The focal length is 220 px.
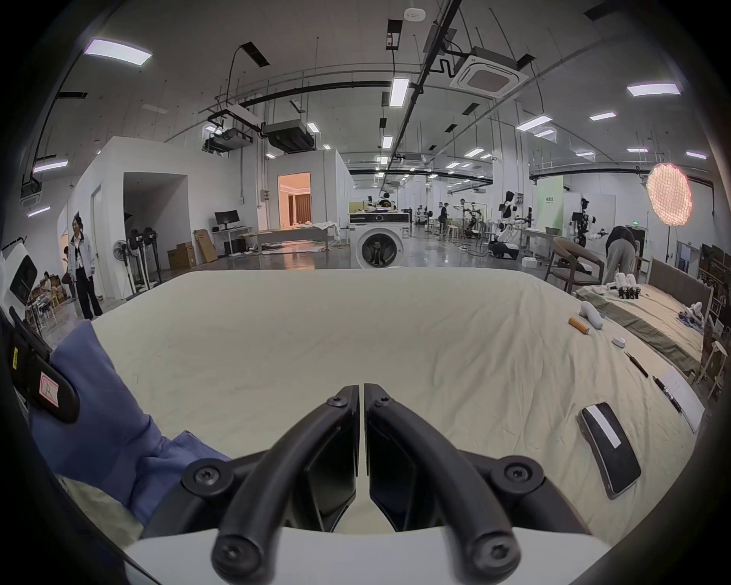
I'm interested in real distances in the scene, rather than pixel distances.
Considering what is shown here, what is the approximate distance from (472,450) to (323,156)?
749.9cm

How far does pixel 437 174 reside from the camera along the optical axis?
6.743 metres

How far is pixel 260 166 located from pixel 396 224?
6.077 m

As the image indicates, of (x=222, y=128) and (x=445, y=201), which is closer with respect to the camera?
(x=222, y=128)

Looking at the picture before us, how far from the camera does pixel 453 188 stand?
6.934m

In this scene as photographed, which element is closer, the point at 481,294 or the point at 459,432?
the point at 459,432

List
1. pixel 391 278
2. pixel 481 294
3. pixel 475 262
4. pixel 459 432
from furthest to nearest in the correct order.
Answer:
pixel 475 262
pixel 391 278
pixel 481 294
pixel 459 432

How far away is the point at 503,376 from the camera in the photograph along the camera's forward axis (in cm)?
30.5

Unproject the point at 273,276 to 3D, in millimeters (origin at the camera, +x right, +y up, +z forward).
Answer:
(-416, 73, 914)

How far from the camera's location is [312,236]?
6.535ft

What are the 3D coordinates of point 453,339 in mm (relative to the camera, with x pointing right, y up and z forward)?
(182, -97, 422)

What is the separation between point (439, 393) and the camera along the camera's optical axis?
291 millimetres

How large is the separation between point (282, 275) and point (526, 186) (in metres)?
7.836

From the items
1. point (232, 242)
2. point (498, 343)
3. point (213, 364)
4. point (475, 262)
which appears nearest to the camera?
point (213, 364)

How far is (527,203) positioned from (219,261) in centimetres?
926.1

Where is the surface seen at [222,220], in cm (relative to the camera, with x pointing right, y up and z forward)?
(-385.4, 194.6, 476.1)

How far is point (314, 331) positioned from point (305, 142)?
6817mm

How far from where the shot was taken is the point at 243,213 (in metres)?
5.767

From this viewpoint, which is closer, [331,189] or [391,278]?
[391,278]

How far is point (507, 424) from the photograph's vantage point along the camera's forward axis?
8.52 inches

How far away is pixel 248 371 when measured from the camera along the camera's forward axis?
0.335 m

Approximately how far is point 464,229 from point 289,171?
20.089ft

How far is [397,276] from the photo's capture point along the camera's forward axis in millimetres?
866
